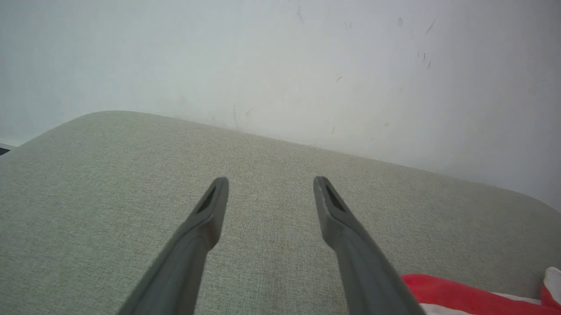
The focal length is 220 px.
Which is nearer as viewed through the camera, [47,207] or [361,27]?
[47,207]

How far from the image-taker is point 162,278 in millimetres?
58

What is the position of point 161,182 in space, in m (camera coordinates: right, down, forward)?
(-0.147, 0.040, 0.272)

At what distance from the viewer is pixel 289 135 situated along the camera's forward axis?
591mm

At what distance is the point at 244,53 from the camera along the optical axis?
19.33 inches

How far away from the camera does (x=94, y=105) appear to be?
1.990 feet

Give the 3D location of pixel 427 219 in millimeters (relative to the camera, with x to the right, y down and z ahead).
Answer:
(209, 96, 299)

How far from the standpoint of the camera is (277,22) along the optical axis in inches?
17.72

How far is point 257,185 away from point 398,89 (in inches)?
16.17

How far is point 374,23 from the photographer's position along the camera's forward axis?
431 millimetres

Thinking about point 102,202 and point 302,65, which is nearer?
point 102,202

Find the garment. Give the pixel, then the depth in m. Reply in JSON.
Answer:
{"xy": [460, 297], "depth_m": 0.179}

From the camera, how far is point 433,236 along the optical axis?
0.27 m

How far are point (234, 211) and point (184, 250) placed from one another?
0.19 metres

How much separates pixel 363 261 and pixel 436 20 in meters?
0.54

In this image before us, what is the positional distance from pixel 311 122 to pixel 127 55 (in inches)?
19.06

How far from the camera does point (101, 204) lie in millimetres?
231

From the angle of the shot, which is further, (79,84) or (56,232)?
(79,84)
